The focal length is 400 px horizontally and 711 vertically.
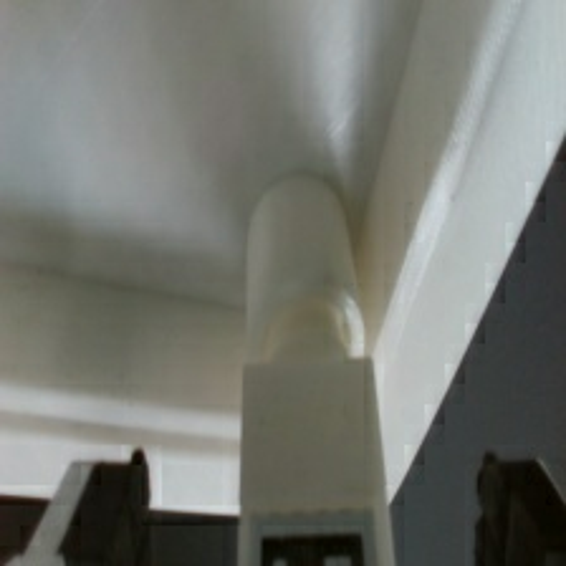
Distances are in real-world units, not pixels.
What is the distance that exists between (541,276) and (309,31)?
0.347 feet

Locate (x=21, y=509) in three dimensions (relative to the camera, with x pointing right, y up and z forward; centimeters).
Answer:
(-11.6, -5.6, 17.4)

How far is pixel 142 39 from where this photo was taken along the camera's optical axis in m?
0.097

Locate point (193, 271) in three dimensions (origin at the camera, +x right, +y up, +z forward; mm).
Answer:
(-30, 1, 128)

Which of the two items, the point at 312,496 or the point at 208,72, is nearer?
the point at 312,496

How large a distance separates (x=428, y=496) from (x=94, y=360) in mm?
163

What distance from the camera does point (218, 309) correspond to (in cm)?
13.4

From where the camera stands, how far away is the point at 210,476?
13.0cm

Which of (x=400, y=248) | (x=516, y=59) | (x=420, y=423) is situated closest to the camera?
(x=516, y=59)

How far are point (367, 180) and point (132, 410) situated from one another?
0.078 meters

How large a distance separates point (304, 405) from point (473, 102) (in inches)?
1.98

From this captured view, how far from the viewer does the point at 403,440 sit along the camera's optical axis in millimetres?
131

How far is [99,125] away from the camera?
105 millimetres

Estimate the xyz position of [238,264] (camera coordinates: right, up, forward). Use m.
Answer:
(-0.016, 0.003, 0.128)

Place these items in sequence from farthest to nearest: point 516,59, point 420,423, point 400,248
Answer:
1. point 420,423
2. point 400,248
3. point 516,59

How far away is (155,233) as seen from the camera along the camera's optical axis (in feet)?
0.395

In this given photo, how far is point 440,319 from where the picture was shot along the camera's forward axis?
0.108m

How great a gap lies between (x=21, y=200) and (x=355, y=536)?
4.03 inches

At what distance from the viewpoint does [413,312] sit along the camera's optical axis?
0.348 ft

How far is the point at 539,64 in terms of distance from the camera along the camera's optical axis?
8.0 centimetres

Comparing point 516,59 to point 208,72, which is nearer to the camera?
point 516,59

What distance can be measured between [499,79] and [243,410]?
0.215 feet
